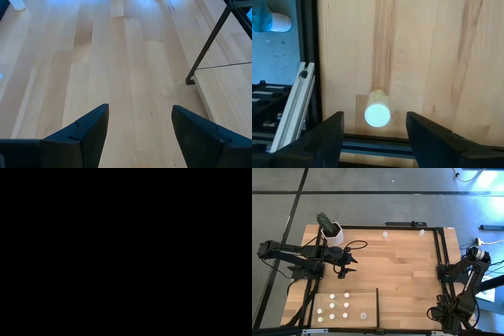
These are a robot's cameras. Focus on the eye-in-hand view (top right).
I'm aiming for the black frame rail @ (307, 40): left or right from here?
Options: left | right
left
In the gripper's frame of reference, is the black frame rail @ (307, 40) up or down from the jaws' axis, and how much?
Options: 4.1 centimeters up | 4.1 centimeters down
4.1 centimeters up
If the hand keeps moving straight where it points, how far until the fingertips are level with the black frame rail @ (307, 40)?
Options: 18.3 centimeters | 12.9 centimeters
12.9 centimeters
